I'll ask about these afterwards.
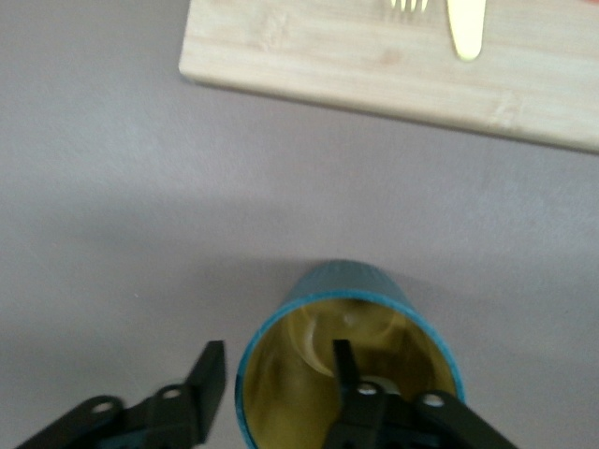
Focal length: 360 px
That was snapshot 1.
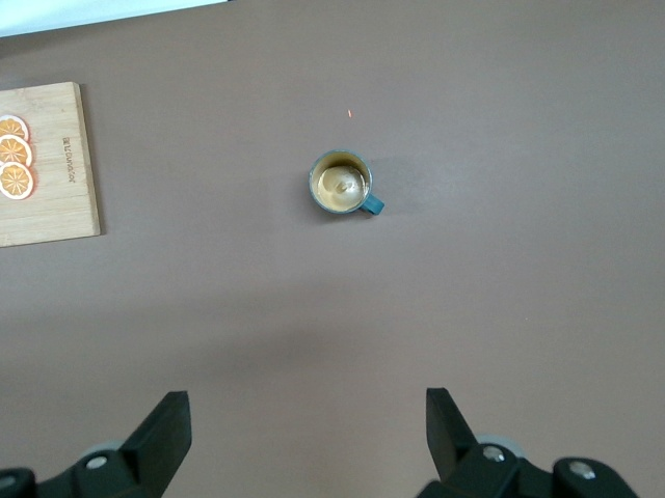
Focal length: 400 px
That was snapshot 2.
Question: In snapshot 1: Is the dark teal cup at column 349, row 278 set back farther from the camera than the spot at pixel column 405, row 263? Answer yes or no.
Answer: No

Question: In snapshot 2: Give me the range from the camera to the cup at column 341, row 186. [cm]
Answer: 61.4 cm

